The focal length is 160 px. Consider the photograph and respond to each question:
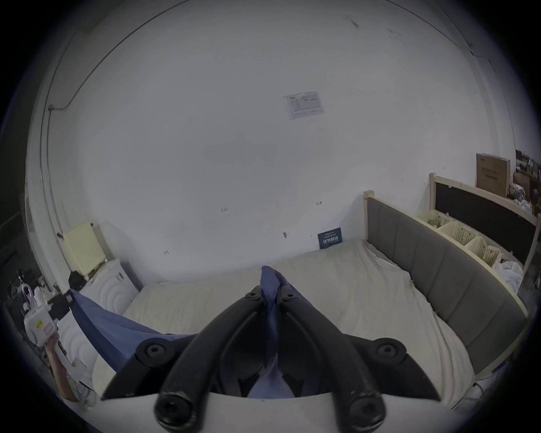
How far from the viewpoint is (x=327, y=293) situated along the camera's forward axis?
698 millimetres

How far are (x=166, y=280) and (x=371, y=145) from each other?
1.930m

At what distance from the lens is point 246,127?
83.1 centimetres

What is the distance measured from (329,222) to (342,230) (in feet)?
0.429

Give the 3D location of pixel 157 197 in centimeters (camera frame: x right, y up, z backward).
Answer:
(-79.2, 13.2, -93.5)

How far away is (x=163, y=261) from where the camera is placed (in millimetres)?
1094

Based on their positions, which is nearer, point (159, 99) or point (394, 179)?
point (159, 99)

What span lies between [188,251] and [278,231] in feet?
2.211

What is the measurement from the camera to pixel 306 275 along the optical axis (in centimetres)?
87.0

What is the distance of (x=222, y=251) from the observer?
3.516ft

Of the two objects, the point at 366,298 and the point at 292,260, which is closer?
the point at 366,298

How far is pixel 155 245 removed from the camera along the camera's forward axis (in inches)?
41.35

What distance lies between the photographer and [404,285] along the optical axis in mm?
491

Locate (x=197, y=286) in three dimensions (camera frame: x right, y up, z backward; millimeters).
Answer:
(-563, -541, -1088)

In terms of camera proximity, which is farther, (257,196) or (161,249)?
(161,249)

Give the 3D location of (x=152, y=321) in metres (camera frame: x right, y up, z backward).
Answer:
(-0.843, -0.747, -0.767)

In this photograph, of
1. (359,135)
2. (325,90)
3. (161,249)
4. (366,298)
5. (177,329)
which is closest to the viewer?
(366,298)

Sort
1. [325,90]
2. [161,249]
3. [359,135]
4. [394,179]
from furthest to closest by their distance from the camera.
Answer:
[161,249]
[394,179]
[359,135]
[325,90]

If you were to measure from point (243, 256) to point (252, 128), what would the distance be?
0.827 metres

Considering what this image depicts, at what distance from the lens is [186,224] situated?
3.295 ft

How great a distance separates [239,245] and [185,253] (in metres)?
0.430

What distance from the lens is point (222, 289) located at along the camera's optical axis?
38.62 inches

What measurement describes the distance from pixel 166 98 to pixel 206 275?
1.326 meters
